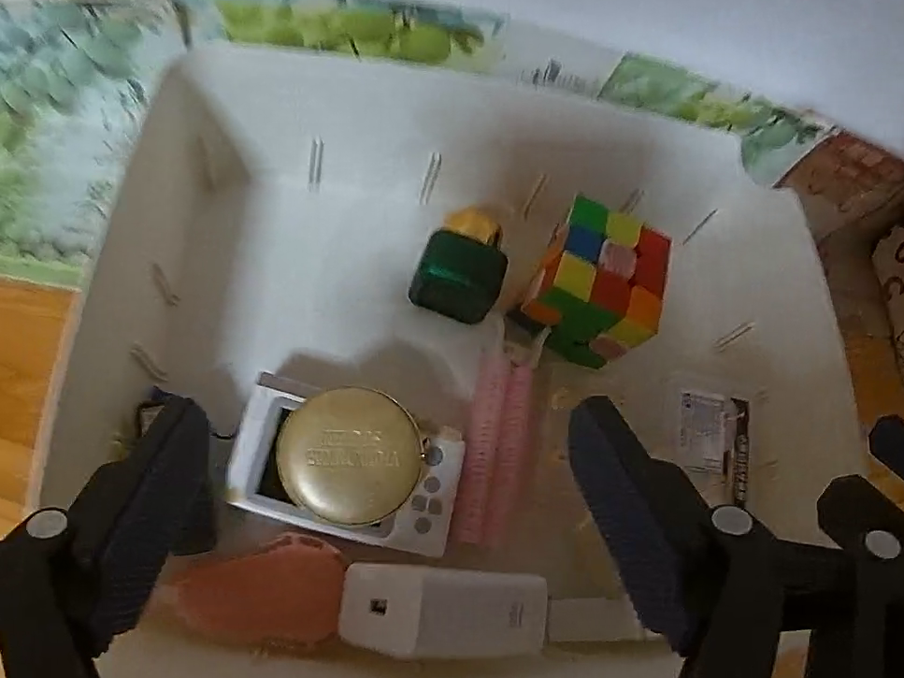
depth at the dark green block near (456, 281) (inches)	9.8
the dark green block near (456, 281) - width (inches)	1.5
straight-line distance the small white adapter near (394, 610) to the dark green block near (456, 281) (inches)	5.5
